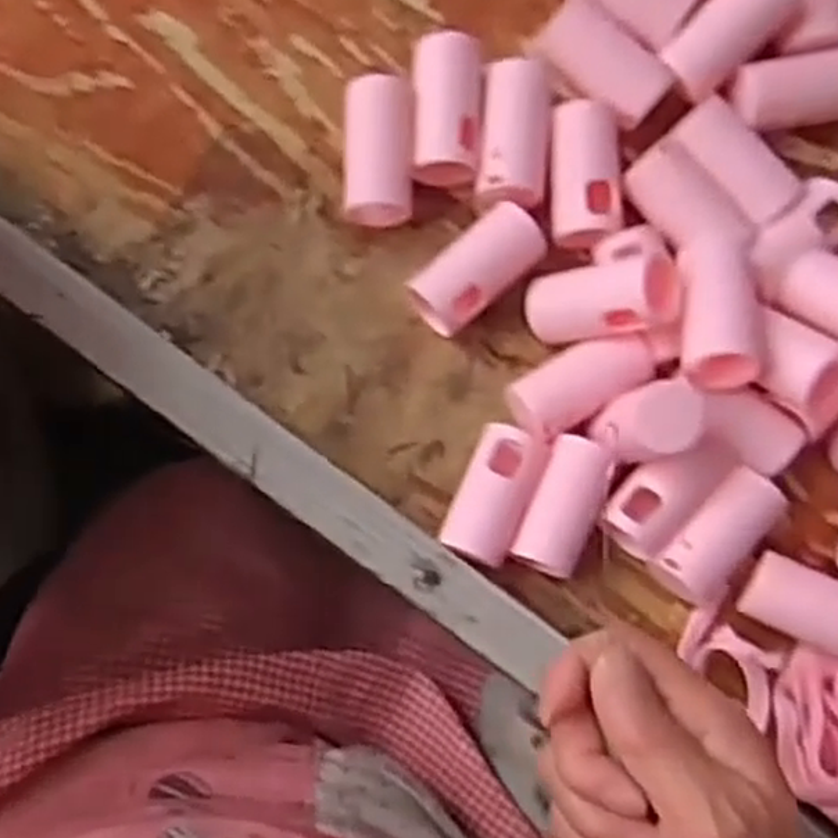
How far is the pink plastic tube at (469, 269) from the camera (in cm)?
45.6
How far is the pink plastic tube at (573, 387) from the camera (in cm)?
45.2
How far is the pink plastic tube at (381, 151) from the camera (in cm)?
45.5
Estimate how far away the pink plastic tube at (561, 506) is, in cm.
45.1
